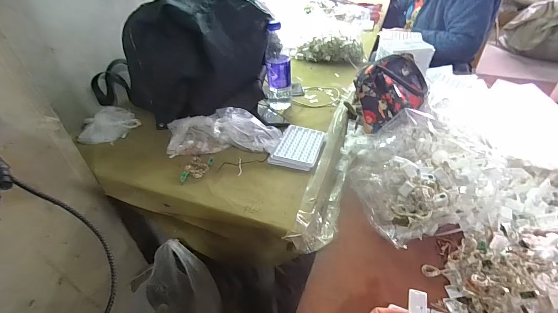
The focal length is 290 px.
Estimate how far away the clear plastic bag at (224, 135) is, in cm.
66.7
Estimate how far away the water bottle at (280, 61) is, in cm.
78.0
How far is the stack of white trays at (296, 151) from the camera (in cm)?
66.7
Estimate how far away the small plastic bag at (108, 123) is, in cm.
76.4
